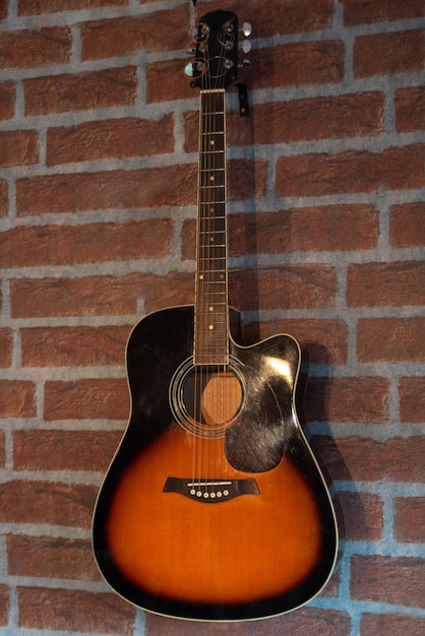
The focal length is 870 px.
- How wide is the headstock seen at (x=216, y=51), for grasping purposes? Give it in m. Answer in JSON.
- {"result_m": 0.07}
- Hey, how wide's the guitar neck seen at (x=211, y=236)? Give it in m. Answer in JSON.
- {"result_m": 0.05}
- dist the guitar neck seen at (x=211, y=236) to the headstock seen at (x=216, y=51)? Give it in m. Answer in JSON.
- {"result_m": 0.32}
